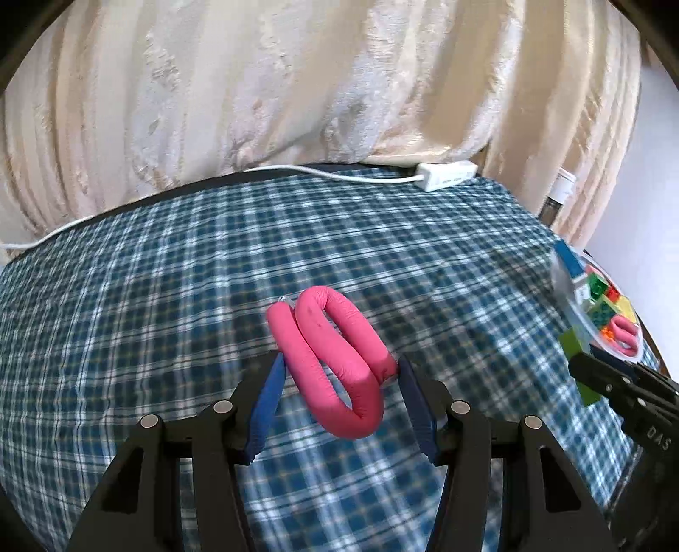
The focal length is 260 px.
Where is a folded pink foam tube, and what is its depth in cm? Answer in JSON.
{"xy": [335, 361], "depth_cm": 11.1}
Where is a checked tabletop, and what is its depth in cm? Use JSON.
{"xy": [169, 297], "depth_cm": 21.0}
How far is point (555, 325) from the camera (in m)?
0.228
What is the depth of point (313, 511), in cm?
11.1
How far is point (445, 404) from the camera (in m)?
0.076
